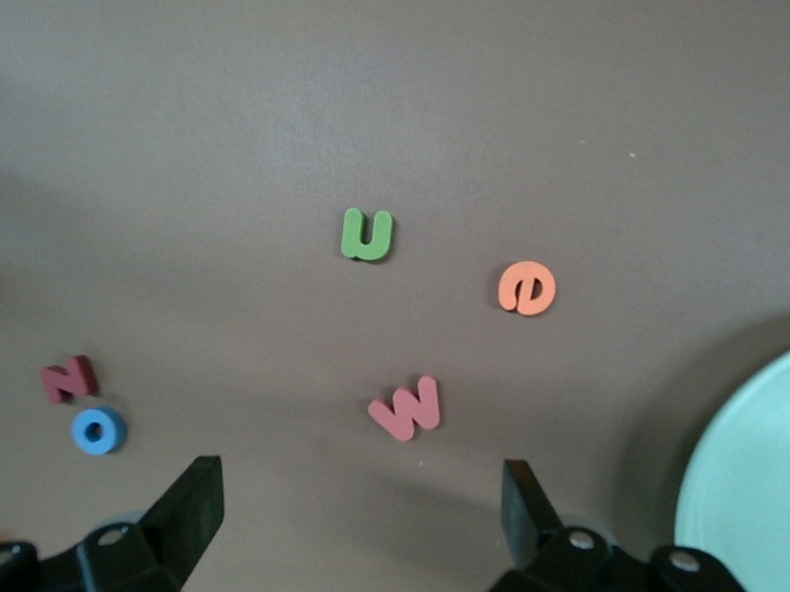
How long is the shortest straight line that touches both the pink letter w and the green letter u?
6.1 cm
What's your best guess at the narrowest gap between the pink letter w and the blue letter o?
13.5 cm
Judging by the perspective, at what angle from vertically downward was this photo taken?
7°
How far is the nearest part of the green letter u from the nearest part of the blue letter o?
15.2 cm
